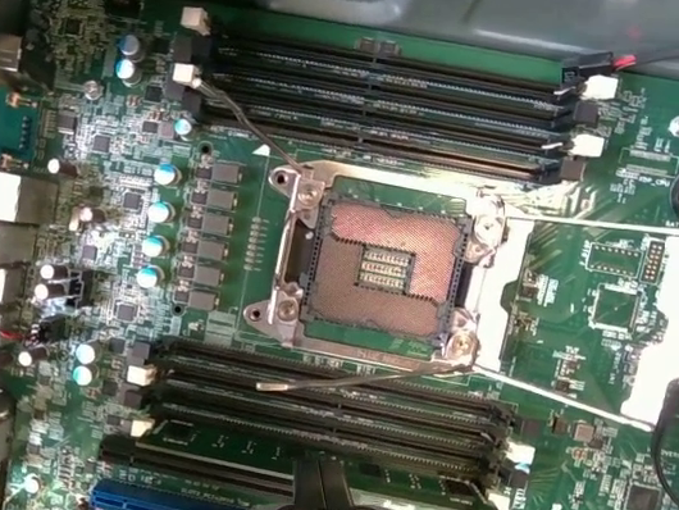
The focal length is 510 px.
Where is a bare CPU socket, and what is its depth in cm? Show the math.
Pixel: (384, 268)
Endpoints: (315, 255), (457, 282)
Span in pixels = sqrt((457 - 315)^2 + (282 - 255)^2) = 145 px
Real span: about 5.7 cm
Depth = focal length * real span / span in pixels = 510 * 5.7 / 145 = 20.0 cm
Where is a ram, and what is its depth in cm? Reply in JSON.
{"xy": [442, 490], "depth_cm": 19.1}
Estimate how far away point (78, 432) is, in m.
0.22
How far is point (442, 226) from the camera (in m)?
0.20
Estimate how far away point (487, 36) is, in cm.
18.6
